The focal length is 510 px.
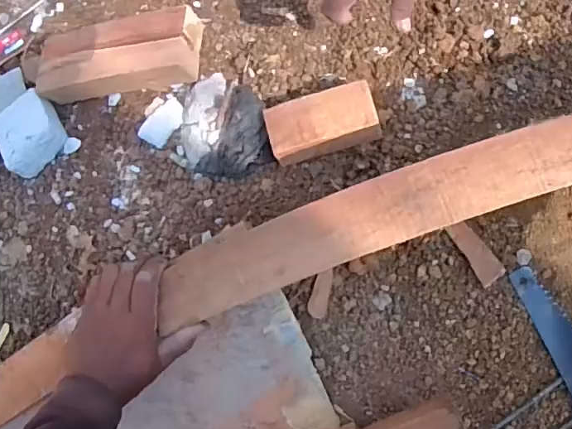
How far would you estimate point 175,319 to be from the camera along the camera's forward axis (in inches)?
17.49

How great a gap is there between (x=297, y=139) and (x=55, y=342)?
12.20 inches

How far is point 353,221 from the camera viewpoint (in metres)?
0.41

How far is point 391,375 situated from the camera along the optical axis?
19.53 inches

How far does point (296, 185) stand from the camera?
1.801ft

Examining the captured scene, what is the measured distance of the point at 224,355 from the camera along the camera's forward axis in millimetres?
513

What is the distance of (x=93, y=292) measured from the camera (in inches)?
17.63

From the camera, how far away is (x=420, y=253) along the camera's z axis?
509mm

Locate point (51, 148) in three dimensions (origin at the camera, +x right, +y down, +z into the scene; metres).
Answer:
(-0.296, -0.098, 0.597)

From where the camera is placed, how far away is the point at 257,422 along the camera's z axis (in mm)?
501

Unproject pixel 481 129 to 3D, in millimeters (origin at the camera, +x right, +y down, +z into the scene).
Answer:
(208, -101, 532)

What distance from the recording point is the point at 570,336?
0.47m

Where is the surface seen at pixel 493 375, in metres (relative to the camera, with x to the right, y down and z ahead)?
(0.214, 0.162, 0.476)

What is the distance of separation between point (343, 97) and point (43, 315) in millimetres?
442

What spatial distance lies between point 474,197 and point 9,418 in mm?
527
